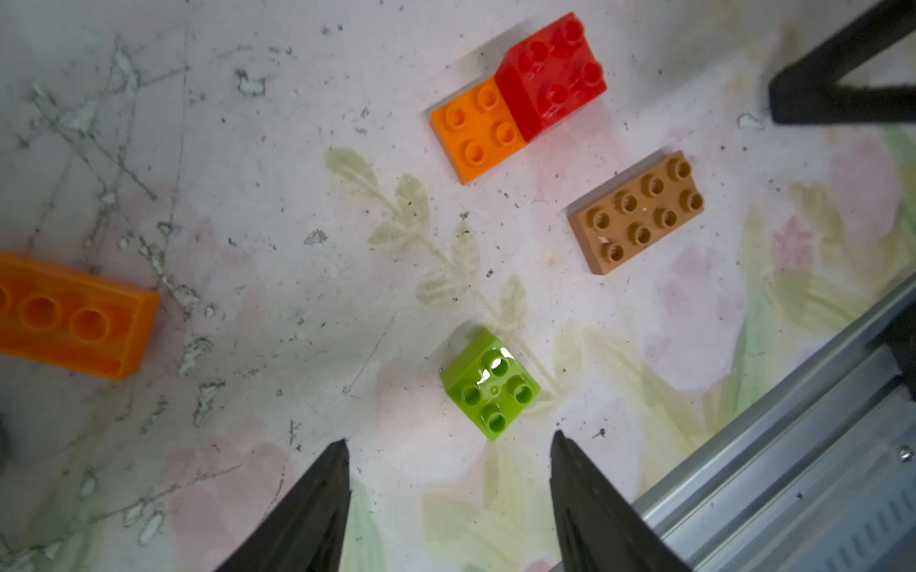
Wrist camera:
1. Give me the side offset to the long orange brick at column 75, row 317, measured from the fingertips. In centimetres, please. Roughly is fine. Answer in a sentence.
The left/right displacement of the long orange brick at column 75, row 317 relative to the tool tip is 14 centimetres to the left.
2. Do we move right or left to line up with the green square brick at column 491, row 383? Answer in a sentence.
To bring the tool in line with the green square brick at column 491, row 383, nudge it right.
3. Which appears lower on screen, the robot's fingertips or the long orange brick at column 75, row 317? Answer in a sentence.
The robot's fingertips are lower in the picture.
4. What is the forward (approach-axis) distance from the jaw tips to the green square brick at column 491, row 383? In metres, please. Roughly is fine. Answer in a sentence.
Measured along the approach axis, the fingertips are short of the green square brick at column 491, row 383 by 0.04 metres.
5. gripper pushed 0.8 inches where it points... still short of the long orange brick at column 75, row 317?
yep
